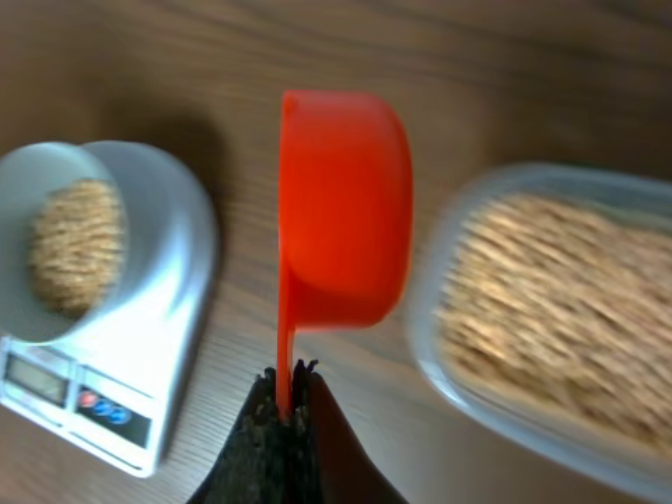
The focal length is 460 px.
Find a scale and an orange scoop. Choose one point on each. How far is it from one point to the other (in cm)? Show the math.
Scale: at (91, 384), depth ≈ 32.3 cm
Orange scoop: at (346, 179), depth ≈ 9.0 cm
Offset across the image ≈ 18.2 cm
Depth offset = 32.3 - 9.0 = 23.3 cm
Distance = √(offset across the image² + depth offset²) = √(18.2² + 23.3²) = 29.6 cm
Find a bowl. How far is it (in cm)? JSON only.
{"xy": [661, 205], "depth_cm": 18.5}
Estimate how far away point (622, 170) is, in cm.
24.6
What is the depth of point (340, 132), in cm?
9.4
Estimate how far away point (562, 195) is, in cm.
20.0
